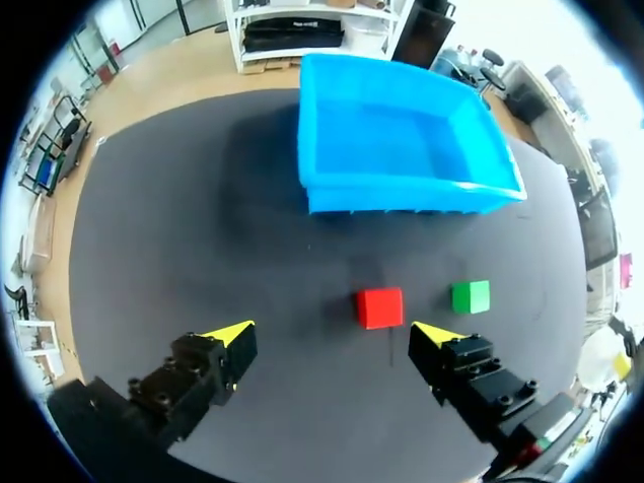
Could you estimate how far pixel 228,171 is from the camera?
20.1 cm
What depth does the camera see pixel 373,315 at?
15.1 cm
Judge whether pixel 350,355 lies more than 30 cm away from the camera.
No
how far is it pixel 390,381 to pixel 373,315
8.1 cm
